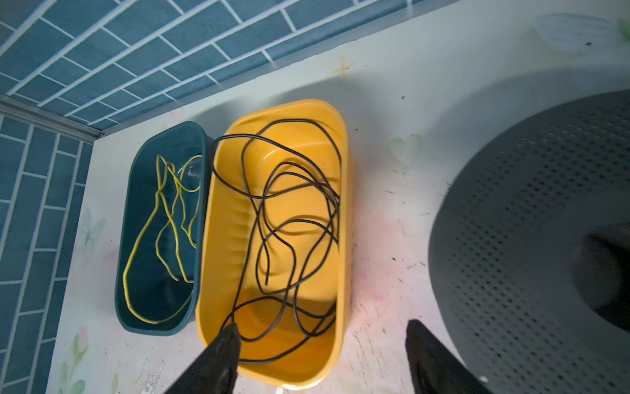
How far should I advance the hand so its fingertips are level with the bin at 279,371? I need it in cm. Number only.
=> 5.2
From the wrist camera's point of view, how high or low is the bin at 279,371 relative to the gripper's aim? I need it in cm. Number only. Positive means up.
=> -12.2
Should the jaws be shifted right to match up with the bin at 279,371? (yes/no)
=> no
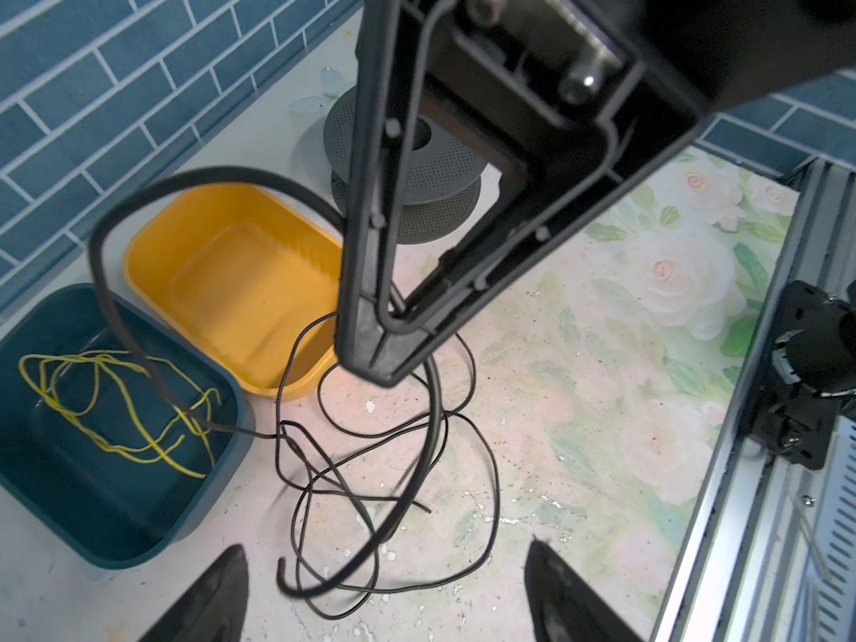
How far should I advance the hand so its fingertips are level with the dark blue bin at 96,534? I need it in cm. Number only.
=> 14.6
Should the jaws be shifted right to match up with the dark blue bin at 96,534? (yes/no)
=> no
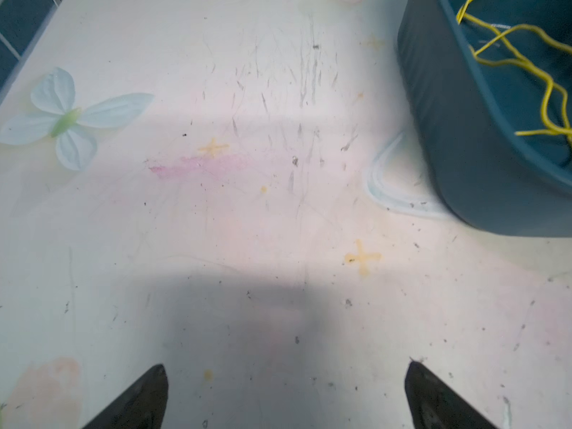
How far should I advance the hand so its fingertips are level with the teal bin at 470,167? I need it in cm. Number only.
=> 7.8
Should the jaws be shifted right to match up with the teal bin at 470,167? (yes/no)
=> yes
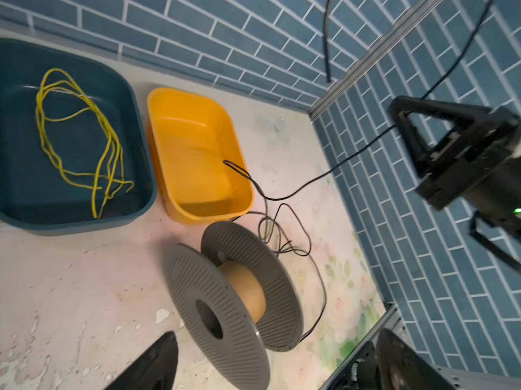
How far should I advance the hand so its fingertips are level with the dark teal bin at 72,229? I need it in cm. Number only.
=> 16.7
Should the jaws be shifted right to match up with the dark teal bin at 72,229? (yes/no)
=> no
